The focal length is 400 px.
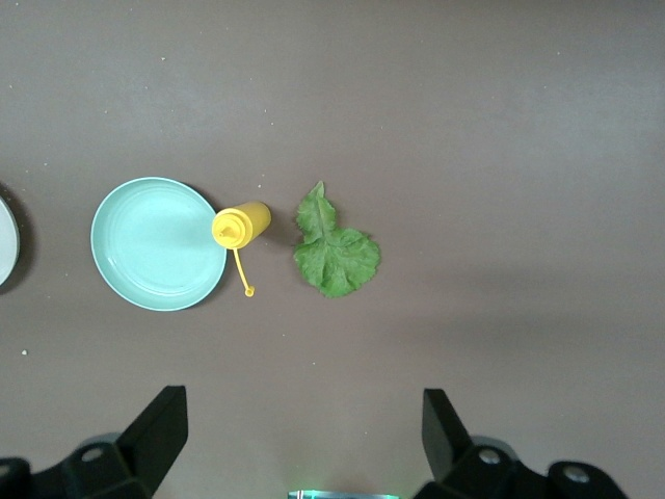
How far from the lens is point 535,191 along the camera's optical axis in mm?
585

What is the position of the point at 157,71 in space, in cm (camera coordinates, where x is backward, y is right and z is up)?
(-55.6, -24.8, 25.1)

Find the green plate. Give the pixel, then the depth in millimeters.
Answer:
(134, 260), 604 millimeters

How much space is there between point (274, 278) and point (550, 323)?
43.6 centimetres

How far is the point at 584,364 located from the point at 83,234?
809 mm

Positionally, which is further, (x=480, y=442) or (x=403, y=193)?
(x=480, y=442)

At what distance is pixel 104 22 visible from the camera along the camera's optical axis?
0.54 meters

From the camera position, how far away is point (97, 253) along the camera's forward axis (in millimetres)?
584

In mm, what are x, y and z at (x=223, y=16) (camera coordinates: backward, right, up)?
(-541, -151, 319)

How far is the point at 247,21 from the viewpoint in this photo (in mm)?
542

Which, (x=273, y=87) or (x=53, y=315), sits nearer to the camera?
(x=273, y=87)

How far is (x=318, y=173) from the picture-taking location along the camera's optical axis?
583mm

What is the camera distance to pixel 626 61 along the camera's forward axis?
549mm

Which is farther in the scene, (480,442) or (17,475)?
(480,442)

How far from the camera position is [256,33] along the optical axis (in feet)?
1.79

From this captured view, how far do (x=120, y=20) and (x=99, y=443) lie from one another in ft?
1.99

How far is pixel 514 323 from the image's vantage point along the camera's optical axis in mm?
627

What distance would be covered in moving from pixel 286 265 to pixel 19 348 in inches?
18.08
